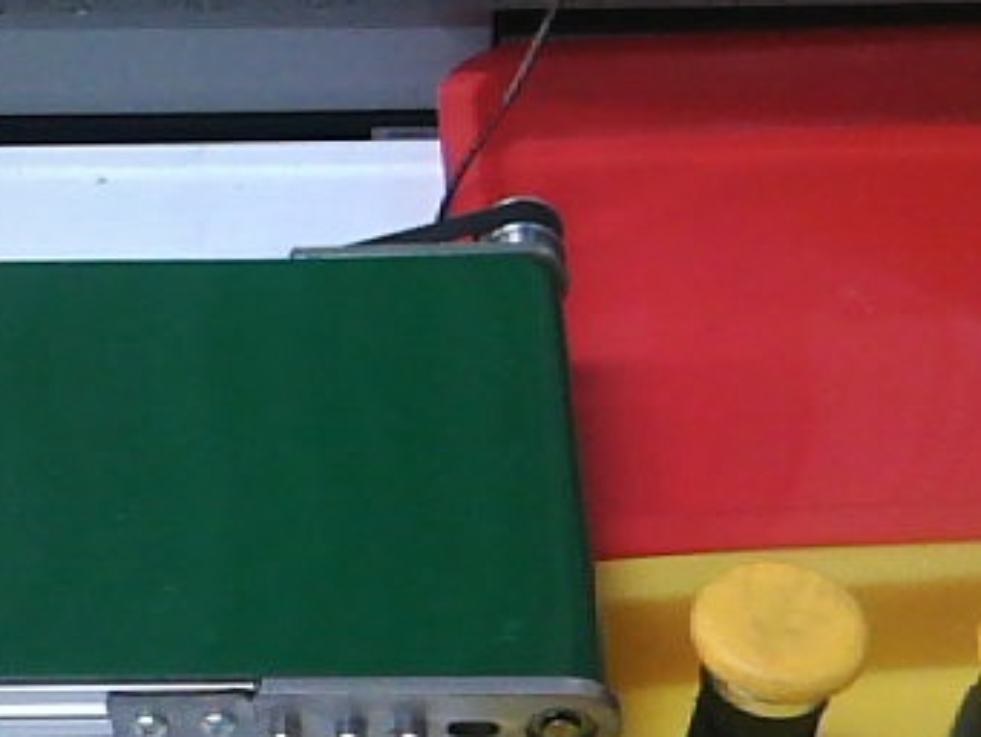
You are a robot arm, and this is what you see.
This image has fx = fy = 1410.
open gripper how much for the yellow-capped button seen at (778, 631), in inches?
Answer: Just about 1.4 in.
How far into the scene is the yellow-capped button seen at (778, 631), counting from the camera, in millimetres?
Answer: Estimated at 308 mm.
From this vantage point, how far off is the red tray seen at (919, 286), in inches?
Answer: 19.5 in from the camera.
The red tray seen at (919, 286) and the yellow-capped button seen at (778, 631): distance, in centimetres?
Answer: About 24.0 cm apart.
